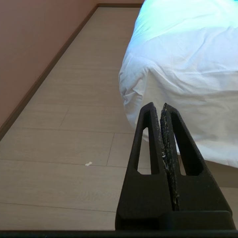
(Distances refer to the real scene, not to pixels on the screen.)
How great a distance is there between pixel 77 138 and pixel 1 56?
0.55 meters

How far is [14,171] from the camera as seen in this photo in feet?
3.21

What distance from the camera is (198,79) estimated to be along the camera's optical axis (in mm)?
461

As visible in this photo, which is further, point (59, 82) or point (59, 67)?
point (59, 67)

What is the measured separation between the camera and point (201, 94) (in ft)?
1.52

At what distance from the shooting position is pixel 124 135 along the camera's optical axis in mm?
1053

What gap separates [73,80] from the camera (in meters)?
1.44

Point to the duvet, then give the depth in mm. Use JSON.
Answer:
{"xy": [236, 82], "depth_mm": 438}

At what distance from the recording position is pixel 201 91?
463mm

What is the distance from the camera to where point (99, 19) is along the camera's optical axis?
2.18 metres

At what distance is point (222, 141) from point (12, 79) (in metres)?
1.10

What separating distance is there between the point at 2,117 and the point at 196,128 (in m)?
0.99

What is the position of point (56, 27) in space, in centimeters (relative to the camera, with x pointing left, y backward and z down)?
(44.7, -160.8, -66.6)

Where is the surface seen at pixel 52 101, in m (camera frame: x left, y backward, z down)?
(0.382, -1.302, -0.104)

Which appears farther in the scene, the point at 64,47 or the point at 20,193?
the point at 64,47

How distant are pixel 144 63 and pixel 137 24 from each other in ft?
0.85

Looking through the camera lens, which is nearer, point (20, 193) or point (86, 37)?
point (20, 193)

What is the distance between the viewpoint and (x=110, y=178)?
895mm
